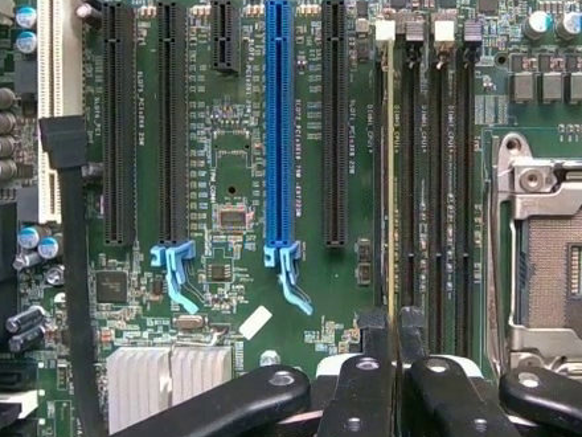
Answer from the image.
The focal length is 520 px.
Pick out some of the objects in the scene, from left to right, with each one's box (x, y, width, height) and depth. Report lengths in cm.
- cylindrical capacitor: [5, 306, 40, 28]; 19.7 cm
- cylindrical capacitor: [8, 326, 37, 28]; 19.6 cm
- black PCIe slot: [102, 3, 34, 242]; 19.1 cm
- black PCIe slot: [157, 3, 32, 241]; 19.6 cm
- black RAM slot: [210, 0, 31, 74]; 19.1 cm
- black PCIe slot: [321, 0, 28, 248]; 19.2 cm
- cylindrical capacitor: [522, 11, 31, 30]; 19.0 cm

